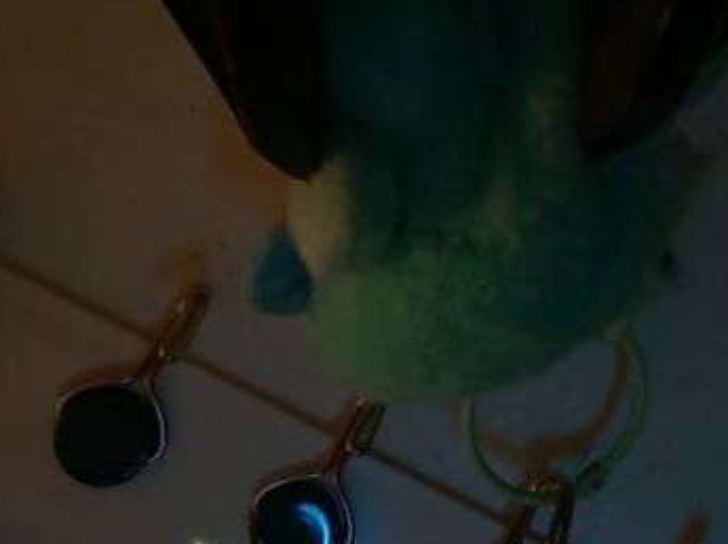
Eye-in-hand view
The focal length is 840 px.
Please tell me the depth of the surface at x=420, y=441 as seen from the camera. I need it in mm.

163

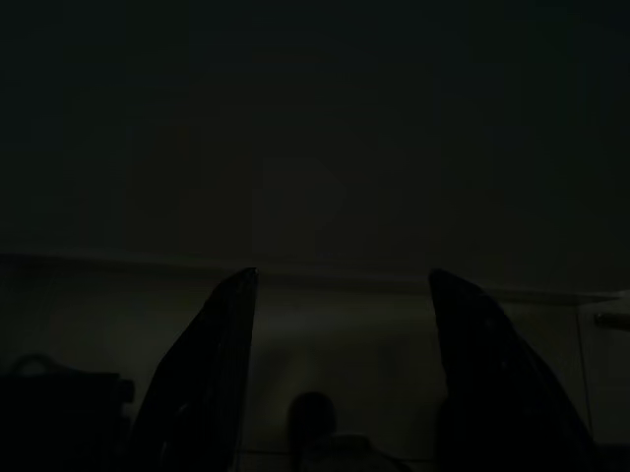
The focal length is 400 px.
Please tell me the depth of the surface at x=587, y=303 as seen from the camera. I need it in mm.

672

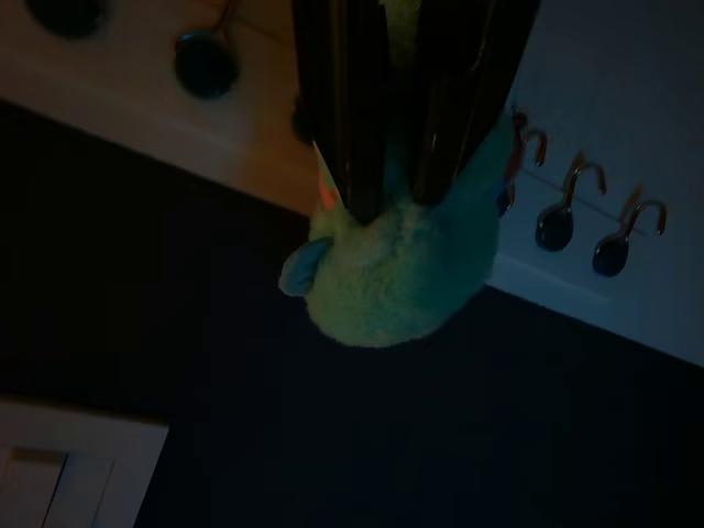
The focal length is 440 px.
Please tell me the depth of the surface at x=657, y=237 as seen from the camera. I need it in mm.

212

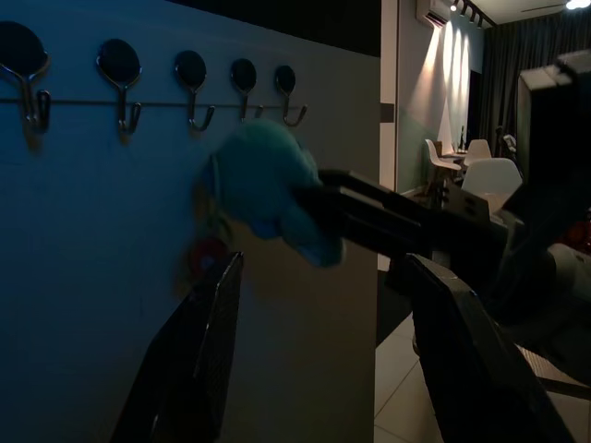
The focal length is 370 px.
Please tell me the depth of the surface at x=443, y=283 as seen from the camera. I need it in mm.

85

